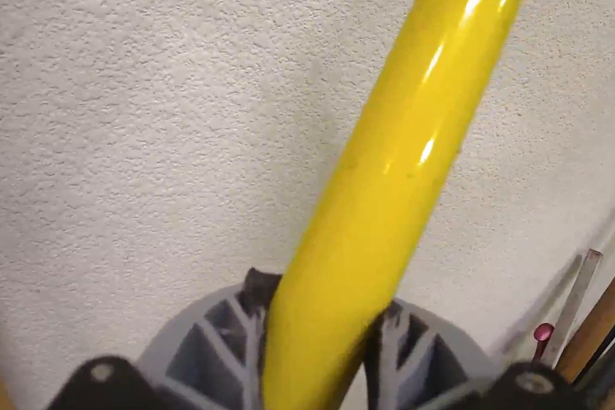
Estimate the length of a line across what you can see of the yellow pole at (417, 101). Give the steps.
True size ≈ 2.5 cm
Opposite edges: (376, 82), (467, 125)
Size in pixels = √((467 − 376)² + (125 − 82)²) = 101 px
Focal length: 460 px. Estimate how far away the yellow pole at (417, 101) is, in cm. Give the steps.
Distance from the camera = focal length × true size / size in pixels = 460 × 2.5 / 101 = 11.4 cm
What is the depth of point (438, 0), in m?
0.110
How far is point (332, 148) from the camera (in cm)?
34.1
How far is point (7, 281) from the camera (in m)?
0.271
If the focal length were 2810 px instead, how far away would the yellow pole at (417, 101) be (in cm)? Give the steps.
Distance from the camera = focal length × true size / size in pixels = 2810 × 2.5 / 101 = 69.6 cm
